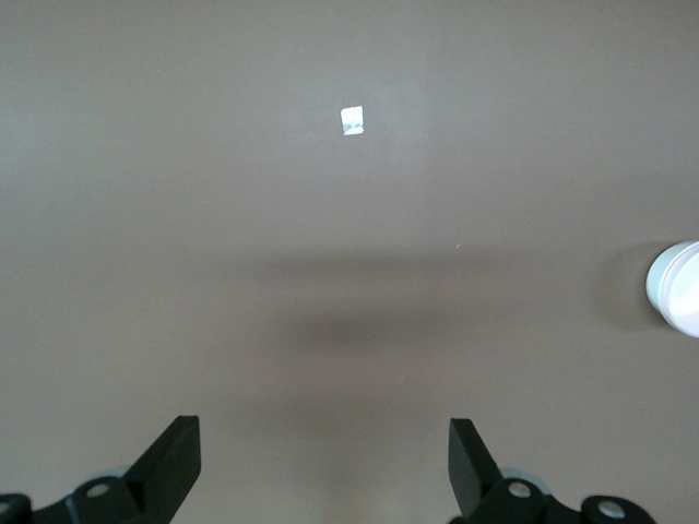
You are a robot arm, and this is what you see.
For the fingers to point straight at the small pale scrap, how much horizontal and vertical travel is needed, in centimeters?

right 1.0, up 21.4

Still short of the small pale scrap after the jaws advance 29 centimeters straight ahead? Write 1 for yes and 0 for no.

1

